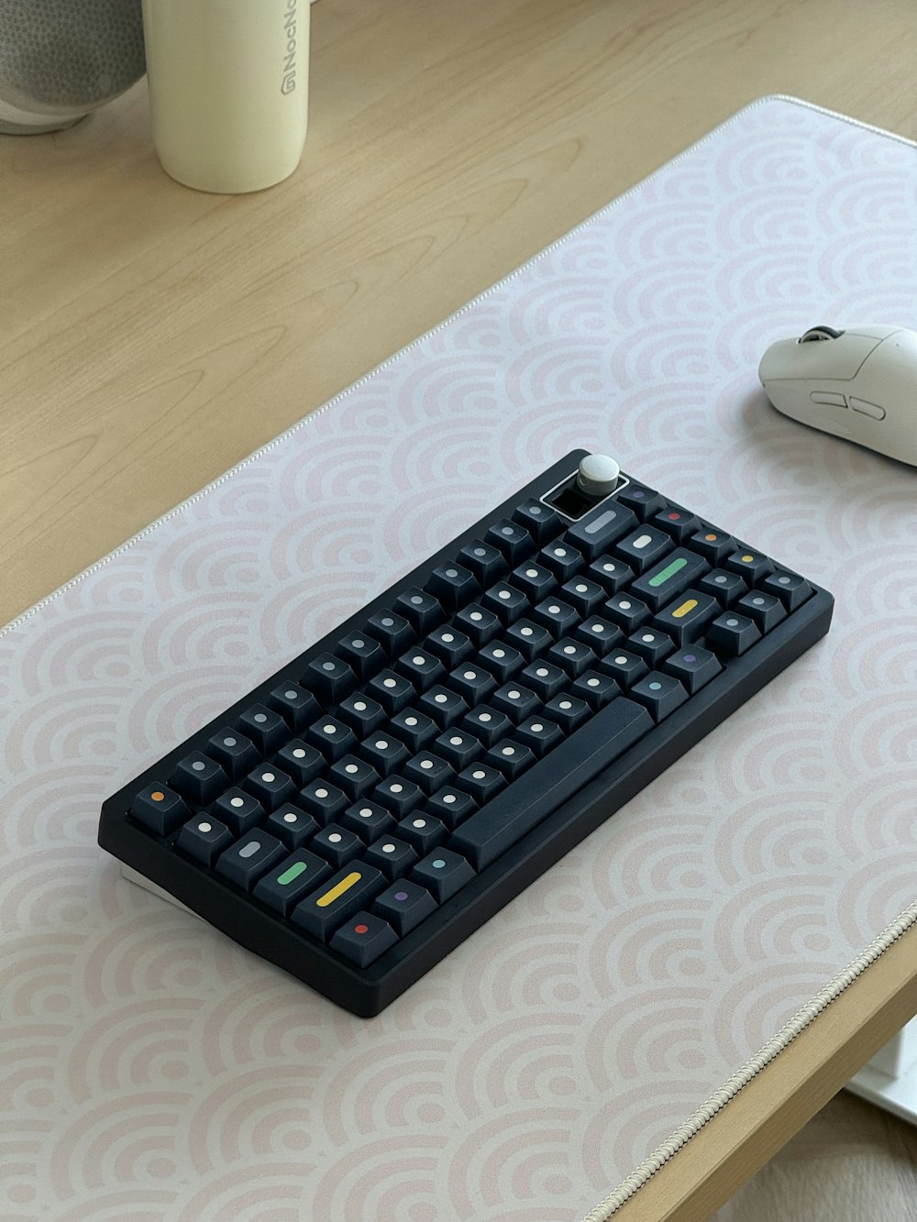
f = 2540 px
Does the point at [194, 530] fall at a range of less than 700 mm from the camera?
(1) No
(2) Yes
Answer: (1)
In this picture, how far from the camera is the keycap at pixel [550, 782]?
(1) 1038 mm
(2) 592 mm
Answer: (1)
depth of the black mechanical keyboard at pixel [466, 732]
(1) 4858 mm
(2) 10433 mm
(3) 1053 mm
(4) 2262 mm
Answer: (3)
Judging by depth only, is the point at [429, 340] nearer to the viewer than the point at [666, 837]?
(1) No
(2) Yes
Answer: (1)
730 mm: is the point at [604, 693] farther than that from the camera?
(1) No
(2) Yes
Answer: (2)
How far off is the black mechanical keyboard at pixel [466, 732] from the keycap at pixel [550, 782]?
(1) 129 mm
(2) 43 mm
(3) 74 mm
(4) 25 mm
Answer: (2)
